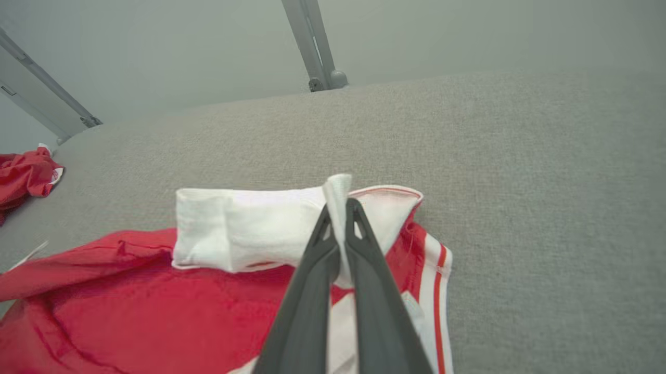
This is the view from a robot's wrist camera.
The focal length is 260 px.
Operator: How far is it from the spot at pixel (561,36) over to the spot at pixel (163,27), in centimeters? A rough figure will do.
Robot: 86 centimeters
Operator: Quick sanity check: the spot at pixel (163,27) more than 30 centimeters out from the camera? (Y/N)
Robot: Y
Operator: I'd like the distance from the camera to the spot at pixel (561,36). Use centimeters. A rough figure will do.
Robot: 45 centimeters
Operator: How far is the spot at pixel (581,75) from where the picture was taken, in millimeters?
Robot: 255 millimeters
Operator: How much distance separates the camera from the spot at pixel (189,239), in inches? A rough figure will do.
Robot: 7 inches
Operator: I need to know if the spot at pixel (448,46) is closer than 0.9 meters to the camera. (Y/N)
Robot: Y
